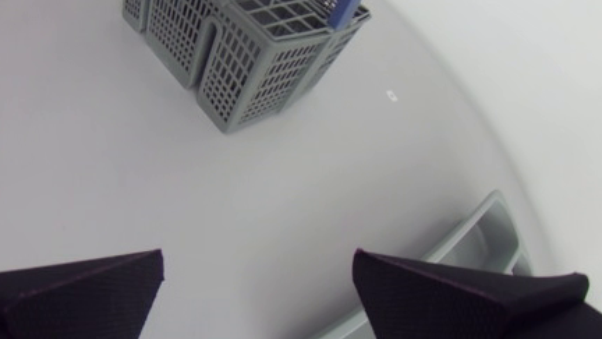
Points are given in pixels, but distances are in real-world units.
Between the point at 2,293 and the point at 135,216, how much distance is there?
0.198 meters

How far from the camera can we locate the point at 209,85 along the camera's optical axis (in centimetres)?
26.0

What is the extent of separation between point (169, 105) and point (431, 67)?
508mm

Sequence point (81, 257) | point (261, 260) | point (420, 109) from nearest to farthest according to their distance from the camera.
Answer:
1. point (81, 257)
2. point (261, 260)
3. point (420, 109)

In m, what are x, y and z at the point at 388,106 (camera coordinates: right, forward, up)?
(0.123, 0.428, 0.087)

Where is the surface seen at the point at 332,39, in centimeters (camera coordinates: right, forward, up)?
(2.7, 23.6, 10.2)

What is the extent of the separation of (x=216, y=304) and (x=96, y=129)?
0.178m

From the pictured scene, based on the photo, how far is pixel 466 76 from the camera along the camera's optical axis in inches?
23.46

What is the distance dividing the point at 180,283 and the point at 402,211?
24.7cm

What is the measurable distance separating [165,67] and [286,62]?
14.3 cm

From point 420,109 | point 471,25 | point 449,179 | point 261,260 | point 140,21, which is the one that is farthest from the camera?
point 471,25

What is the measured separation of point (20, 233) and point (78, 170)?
72mm

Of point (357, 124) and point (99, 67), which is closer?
point (99, 67)

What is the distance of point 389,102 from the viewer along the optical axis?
0.436 metres

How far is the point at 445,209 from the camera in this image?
1.267 feet

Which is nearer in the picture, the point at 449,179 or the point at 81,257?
the point at 81,257

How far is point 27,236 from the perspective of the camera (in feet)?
0.542

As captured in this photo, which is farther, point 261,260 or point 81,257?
point 261,260

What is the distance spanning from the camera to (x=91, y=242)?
190 mm

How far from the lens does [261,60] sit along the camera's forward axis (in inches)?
8.09

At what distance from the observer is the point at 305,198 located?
0.965ft

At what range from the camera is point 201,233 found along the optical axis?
234 millimetres

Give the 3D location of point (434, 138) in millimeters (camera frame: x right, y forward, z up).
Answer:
(202, 450, 46)
